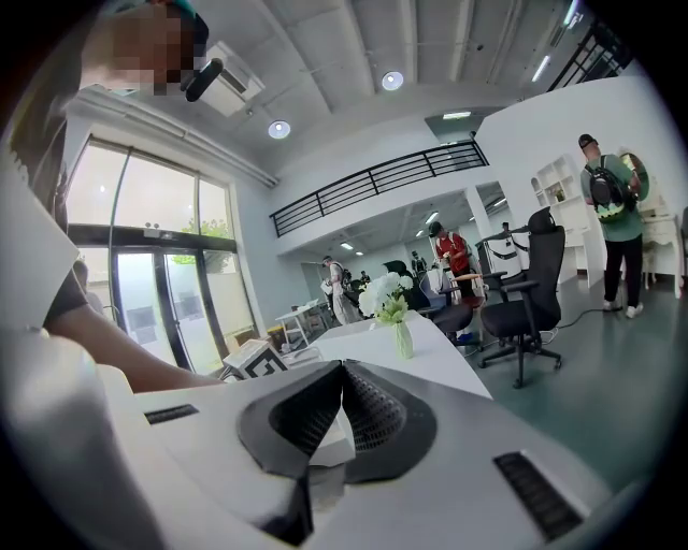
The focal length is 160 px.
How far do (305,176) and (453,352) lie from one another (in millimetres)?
5102

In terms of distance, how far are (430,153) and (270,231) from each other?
4.918 metres

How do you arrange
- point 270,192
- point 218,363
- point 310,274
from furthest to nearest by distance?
point 310,274
point 270,192
point 218,363

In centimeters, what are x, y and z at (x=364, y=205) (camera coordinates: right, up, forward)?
(48.8, 175.6, 382.0)

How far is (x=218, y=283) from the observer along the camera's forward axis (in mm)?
2761

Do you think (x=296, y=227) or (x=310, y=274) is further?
(x=310, y=274)

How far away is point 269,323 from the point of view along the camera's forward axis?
339.9 cm

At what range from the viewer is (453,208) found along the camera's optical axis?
15.736 feet

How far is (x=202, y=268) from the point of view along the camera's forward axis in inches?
96.34

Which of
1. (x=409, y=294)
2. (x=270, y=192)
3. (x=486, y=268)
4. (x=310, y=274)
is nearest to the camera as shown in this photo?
(x=409, y=294)

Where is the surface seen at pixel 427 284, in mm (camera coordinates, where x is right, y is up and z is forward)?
(1211, -114, 2248)

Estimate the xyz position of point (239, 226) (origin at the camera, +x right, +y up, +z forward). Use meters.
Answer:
(-2.449, 1.164, 3.278)

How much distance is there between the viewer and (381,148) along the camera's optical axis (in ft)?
12.146

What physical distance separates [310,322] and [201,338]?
2.445 m

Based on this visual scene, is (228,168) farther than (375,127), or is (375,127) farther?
(375,127)

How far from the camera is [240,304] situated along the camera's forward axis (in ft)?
10.201

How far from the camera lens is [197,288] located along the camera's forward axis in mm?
2327

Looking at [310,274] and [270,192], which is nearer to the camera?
[270,192]

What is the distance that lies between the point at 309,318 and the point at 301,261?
85.57 inches

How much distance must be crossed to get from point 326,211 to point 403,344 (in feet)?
13.818

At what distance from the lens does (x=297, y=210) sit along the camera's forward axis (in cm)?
429.4

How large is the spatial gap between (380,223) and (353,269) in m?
2.719

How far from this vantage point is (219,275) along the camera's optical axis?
2.828 m
